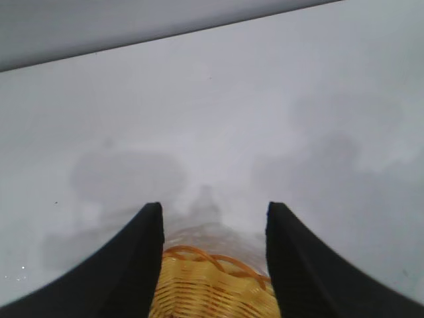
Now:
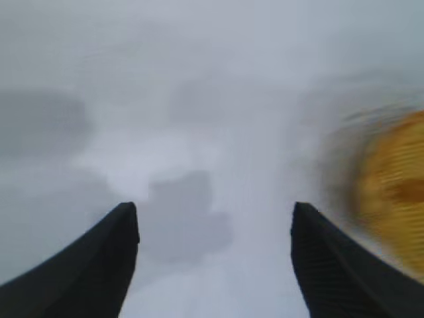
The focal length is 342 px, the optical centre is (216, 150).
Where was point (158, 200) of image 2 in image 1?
out of view
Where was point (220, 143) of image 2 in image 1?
out of view
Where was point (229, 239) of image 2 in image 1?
out of view
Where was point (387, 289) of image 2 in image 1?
on the gripper
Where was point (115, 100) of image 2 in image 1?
out of view
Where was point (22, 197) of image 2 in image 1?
out of view
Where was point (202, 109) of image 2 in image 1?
out of view
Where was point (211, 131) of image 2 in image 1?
out of view
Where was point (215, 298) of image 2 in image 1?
out of view
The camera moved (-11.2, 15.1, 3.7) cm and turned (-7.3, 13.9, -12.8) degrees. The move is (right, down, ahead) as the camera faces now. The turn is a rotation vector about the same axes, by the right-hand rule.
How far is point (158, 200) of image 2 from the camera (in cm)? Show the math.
Match in image 1: out of view, so can't triangulate
Depth ≈ 20.4 cm
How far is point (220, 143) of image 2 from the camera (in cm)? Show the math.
Match in image 1: out of view, so can't triangulate
Depth ≈ 22.0 cm
